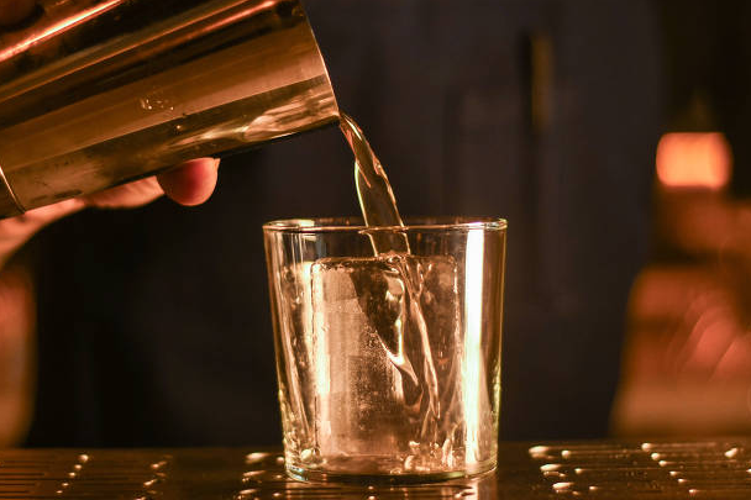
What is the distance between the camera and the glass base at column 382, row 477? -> Around 52.6cm.
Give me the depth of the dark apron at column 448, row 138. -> Around 99.8cm.
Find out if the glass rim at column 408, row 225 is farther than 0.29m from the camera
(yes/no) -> Yes.
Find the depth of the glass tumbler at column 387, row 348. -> Around 53.0cm.
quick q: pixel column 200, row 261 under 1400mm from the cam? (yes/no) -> Yes.
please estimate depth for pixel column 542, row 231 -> Around 101.1cm.
